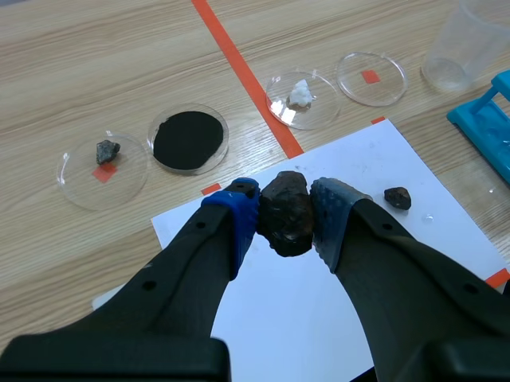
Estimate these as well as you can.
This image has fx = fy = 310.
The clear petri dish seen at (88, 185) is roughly 9.3cm across.
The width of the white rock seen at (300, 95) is 2.4cm.
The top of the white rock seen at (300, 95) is 1.6cm above the table.
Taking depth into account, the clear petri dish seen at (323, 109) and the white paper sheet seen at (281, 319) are 24.7cm apart.
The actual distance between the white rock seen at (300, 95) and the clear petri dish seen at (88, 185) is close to 25.5cm.
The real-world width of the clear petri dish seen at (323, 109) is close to 8.9cm.
